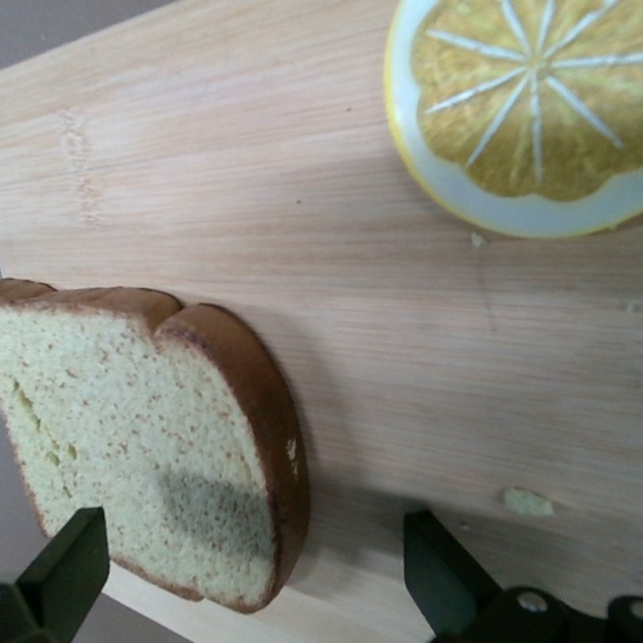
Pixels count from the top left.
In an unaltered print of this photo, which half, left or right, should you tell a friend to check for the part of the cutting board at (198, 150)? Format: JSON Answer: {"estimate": "left"}
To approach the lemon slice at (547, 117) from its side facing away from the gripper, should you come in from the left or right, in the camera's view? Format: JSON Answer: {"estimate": "right"}
